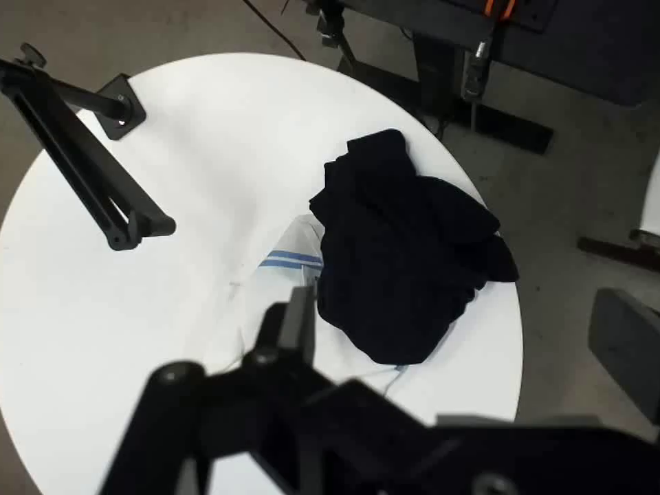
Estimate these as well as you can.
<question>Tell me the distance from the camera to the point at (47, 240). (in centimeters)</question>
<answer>About 91.5 cm</answer>
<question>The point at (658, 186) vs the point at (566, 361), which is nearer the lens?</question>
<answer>The point at (658, 186)</answer>
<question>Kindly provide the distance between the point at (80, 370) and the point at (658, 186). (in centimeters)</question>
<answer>About 111.0 cm</answer>
